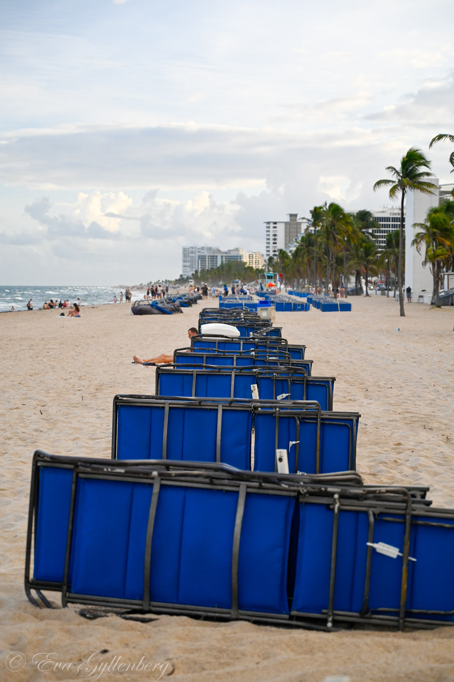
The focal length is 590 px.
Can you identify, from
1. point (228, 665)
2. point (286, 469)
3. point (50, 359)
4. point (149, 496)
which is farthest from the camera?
point (50, 359)

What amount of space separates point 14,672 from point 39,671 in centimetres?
11

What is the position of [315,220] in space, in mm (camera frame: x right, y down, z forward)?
(9105, -12465, 61031)

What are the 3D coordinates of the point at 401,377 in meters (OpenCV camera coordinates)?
(3.75, 0.78, 12.70)

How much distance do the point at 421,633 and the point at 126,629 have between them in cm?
150

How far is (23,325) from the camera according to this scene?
108ft

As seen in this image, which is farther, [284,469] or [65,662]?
[284,469]

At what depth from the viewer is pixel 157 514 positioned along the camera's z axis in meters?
3.15

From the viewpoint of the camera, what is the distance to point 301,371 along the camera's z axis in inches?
264

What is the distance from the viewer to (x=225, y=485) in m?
3.10

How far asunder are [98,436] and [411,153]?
27502mm

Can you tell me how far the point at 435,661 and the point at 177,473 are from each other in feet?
4.83

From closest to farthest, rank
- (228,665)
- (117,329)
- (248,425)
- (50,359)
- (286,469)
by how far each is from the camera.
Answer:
(228,665), (286,469), (248,425), (50,359), (117,329)

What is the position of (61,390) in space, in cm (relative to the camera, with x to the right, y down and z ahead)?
(-316, 96, 1129)

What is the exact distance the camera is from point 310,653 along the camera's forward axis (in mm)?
2721

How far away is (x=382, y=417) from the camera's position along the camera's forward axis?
891 cm

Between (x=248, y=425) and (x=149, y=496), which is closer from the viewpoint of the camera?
(x=149, y=496)

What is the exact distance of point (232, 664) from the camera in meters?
2.64

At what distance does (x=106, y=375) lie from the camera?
43.1 feet

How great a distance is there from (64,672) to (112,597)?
56 cm

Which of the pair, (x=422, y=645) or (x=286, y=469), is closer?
(x=422, y=645)

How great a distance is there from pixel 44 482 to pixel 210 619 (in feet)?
3.84

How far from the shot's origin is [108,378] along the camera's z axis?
12812mm
